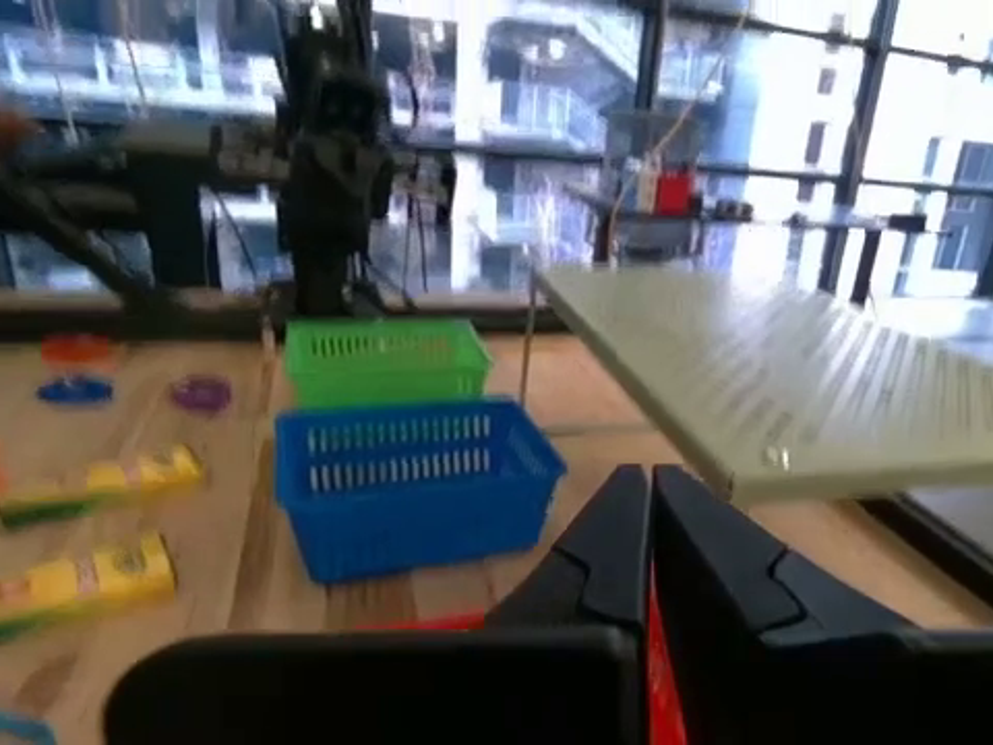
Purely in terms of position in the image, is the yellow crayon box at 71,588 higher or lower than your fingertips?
lower
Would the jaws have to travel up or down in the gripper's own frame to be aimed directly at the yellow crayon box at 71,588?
down
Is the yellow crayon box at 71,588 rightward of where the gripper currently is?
no
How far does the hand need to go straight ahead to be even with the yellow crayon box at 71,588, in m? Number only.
0.161
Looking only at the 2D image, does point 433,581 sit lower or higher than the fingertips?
lower
